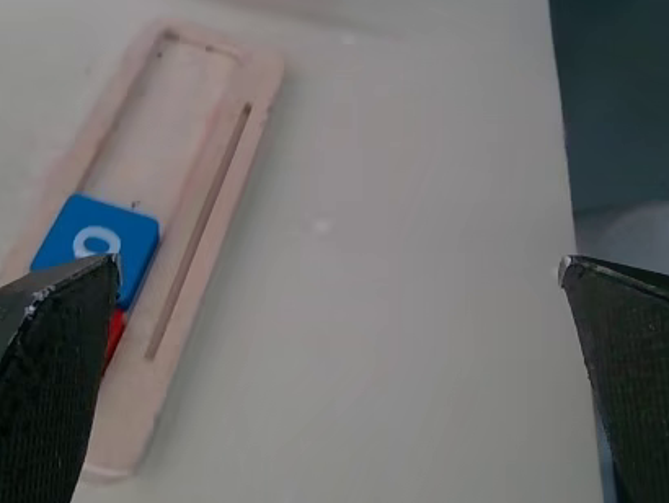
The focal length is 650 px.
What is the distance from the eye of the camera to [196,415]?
18.1 cm

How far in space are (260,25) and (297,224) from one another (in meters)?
0.096

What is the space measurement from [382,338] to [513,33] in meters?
0.168

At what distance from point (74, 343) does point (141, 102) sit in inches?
6.46

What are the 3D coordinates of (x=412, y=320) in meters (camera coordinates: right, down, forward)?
(0.024, 0.022, 0.212)

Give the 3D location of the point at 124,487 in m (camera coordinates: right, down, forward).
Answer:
(-0.055, 0.062, 0.168)

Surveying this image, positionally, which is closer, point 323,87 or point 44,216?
point 44,216

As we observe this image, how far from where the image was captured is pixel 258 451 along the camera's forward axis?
0.181 meters

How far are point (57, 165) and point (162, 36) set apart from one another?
71mm

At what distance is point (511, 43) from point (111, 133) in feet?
0.593

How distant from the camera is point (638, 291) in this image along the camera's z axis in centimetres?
8.4

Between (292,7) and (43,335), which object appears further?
(292,7)

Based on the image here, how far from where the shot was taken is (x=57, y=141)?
21.2 centimetres

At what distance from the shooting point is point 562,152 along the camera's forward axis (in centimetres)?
26.6

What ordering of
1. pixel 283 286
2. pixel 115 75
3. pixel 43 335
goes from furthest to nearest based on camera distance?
pixel 115 75
pixel 283 286
pixel 43 335

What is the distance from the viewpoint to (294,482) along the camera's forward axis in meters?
0.180

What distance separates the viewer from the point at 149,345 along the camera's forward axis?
183mm

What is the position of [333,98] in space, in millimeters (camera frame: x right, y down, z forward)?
(-1, -59, 250)

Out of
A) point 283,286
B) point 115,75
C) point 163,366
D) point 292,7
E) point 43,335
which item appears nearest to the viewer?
point 43,335

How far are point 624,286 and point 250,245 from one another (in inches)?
5.45

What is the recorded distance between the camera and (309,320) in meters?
0.203

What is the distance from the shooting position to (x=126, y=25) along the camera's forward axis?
0.800 ft

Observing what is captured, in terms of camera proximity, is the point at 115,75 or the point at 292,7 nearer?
the point at 115,75
